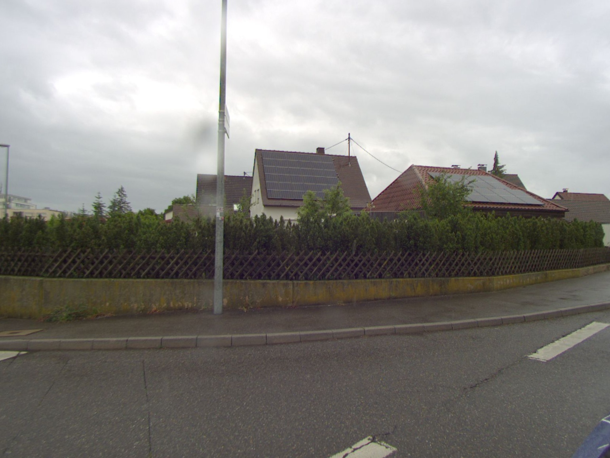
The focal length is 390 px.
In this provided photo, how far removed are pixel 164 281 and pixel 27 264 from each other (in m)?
2.93

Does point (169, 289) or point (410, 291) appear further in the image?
point (410, 291)

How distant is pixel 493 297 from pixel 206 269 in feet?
19.6

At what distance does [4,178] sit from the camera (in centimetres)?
2792

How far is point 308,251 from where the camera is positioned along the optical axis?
818cm

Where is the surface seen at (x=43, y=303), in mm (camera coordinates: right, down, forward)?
(-5179, 1412, 7714)

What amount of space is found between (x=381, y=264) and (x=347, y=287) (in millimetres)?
1267

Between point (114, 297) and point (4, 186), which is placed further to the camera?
point (4, 186)

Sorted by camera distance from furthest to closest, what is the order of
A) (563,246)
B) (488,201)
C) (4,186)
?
(4,186), (488,201), (563,246)

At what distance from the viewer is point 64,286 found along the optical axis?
7713mm

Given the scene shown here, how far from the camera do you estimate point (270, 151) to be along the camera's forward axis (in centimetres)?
3371

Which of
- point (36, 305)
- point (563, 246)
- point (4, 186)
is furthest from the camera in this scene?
point (4, 186)

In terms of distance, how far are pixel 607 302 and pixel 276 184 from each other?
2527 cm

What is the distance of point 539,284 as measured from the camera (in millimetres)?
10183

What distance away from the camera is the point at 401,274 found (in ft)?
29.8

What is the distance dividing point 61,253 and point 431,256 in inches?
308

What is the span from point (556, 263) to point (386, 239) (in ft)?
21.8

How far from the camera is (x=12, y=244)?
8347 millimetres

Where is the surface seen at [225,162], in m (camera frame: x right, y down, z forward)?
(-1.50, -1.21, 7.36)

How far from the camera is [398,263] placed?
28.7 feet

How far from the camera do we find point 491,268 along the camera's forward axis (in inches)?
399

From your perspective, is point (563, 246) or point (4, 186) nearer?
point (563, 246)

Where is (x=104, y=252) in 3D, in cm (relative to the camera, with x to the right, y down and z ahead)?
(-401, 46, 781)
